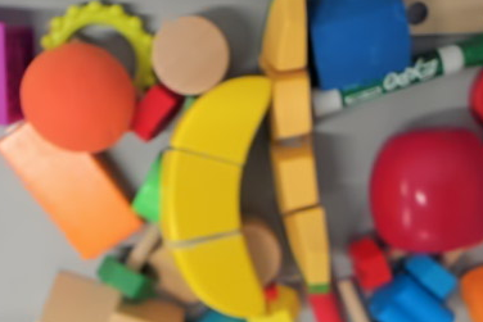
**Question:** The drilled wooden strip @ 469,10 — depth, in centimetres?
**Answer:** 40.2 centimetres

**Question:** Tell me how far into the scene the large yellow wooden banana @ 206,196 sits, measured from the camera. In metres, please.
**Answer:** 0.357 metres

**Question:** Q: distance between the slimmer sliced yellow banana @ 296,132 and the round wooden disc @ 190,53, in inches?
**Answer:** 2.9 inches

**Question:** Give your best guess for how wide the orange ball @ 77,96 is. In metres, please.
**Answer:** 0.059 metres

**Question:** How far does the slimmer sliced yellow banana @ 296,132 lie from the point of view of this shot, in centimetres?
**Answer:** 37.3 centimetres

